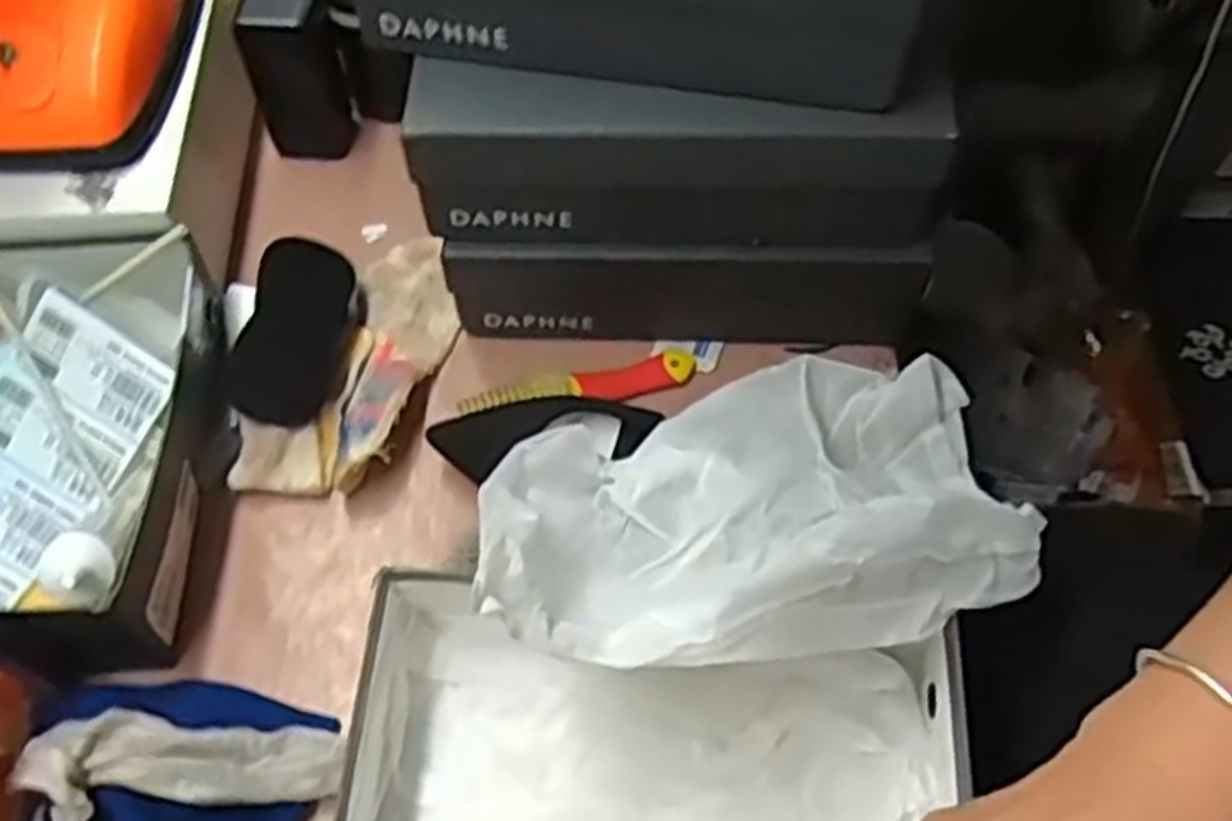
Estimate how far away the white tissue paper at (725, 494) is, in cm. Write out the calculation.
Opposite edges: (475, 577), (1044, 519)
Physical size ≈ 28.5 cm
Size in the image = sqrt((1044 - 475)^2 + (577 - 519)^2) = 572 px
Focal length ≈ 1090 px
Distance from the camera = focal length * physical size / size in the image = 1090 * 28.5 / 572 = 54.3 cm
